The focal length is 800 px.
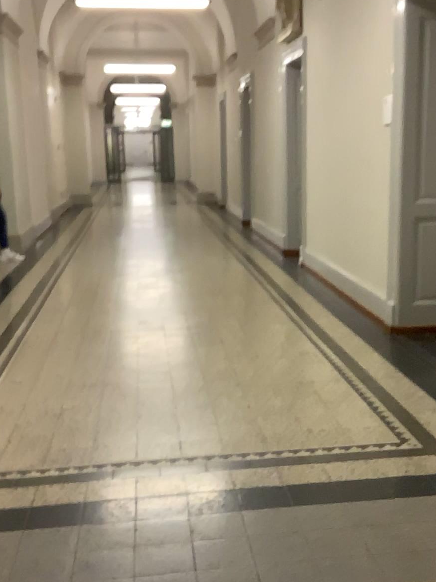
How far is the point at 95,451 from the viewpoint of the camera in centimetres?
363

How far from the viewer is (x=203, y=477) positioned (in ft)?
10.9

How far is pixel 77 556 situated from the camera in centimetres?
272

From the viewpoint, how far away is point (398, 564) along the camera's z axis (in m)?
2.59

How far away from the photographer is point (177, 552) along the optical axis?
8.92 ft

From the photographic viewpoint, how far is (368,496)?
3103 millimetres

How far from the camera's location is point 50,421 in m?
4.02

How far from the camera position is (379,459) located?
345cm

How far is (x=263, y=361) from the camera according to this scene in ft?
16.1
